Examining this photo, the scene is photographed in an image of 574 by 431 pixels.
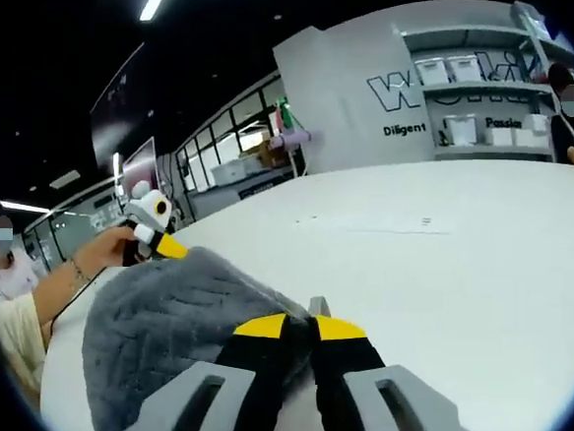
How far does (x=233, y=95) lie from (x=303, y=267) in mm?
4755

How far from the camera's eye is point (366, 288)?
0.168m

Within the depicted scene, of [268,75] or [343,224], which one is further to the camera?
[268,75]

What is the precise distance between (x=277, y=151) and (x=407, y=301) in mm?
2787

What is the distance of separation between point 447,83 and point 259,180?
7.224 ft

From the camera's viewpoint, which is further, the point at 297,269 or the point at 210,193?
the point at 210,193

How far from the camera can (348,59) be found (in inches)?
77.21

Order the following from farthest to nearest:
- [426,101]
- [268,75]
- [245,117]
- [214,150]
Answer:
1. [214,150]
2. [245,117]
3. [268,75]
4. [426,101]

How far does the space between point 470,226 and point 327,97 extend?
260.7 cm

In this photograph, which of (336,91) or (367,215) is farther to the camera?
(336,91)

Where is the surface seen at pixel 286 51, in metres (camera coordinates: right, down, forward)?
(-0.044, -2.301, 2.254)

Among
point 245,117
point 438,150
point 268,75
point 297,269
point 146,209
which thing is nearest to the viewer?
point 297,269

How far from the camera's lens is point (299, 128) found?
237.0 cm

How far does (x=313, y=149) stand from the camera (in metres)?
2.647

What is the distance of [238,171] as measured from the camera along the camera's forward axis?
2.287m

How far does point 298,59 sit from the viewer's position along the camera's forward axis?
7.315 feet

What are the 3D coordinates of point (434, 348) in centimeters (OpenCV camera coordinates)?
(9.2, 8.3, 8.6)

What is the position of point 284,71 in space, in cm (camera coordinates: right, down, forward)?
(-6.4, -201.2, 239.9)

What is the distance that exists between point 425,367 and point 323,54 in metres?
2.962

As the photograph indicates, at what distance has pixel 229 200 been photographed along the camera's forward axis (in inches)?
90.64

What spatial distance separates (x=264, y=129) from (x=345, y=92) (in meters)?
2.197

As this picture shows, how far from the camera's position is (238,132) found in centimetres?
447.2

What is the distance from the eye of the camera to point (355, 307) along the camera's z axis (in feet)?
0.496
